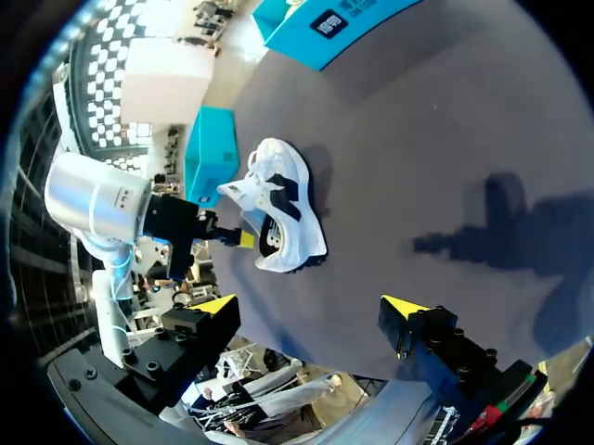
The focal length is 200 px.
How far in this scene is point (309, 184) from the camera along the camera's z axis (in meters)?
0.381

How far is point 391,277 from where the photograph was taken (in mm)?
274

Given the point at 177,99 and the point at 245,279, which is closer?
the point at 245,279

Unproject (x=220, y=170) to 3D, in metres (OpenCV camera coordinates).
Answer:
(-0.301, -0.195, 0.588)

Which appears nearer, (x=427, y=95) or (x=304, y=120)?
(x=427, y=95)

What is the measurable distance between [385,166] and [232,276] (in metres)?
0.730

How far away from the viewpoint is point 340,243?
0.341 meters

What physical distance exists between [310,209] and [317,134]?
14.9cm

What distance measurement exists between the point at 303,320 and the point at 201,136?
649 mm

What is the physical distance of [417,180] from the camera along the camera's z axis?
0.760 feet

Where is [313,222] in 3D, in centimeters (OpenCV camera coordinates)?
(0.6, -1.1, 36.2)

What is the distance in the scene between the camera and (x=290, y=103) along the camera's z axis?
396 mm

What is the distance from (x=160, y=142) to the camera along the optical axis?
4785 mm

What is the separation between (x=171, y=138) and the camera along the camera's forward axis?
5096mm

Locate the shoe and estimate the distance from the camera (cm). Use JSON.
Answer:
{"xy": [295, 222], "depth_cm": 33.4}

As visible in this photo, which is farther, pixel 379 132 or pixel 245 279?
pixel 245 279

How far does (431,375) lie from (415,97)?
1.018ft

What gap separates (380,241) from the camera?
0.284 metres
